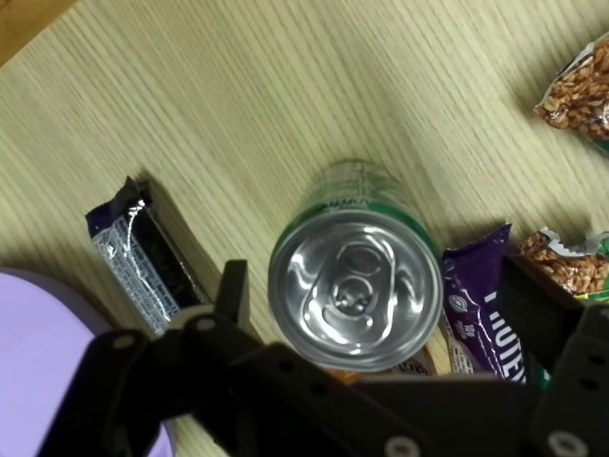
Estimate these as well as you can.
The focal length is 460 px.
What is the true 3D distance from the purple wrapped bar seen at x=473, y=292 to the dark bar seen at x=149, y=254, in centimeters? 16.4 centimeters
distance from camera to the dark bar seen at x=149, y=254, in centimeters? 24.2 centimeters
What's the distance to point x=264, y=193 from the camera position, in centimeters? 24.5 centimeters
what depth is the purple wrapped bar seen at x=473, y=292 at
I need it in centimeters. 22.2 centimeters
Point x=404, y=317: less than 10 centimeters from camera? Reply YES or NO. NO
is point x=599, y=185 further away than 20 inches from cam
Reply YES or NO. NO
